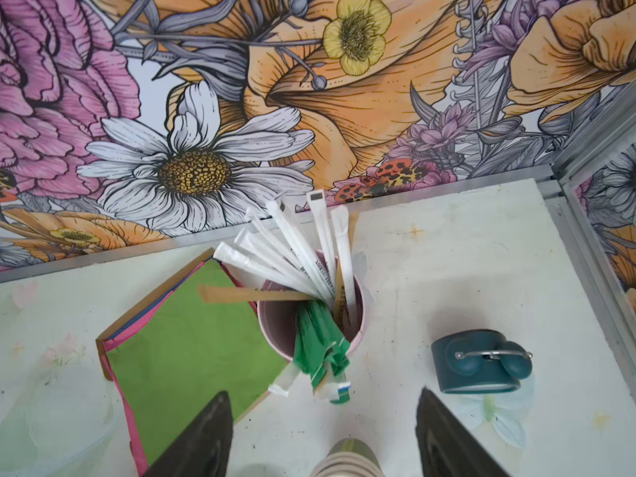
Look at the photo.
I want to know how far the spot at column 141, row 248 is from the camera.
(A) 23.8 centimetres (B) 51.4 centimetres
(B) 51.4 centimetres
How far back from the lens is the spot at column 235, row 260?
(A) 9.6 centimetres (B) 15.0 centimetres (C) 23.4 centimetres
(C) 23.4 centimetres
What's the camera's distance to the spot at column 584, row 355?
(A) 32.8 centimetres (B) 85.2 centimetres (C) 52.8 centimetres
(A) 32.8 centimetres
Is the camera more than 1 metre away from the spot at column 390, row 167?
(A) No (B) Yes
(A) No
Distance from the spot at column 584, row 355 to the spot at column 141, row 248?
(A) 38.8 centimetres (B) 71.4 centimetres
(B) 71.4 centimetres
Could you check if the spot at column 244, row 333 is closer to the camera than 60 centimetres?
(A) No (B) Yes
(B) Yes
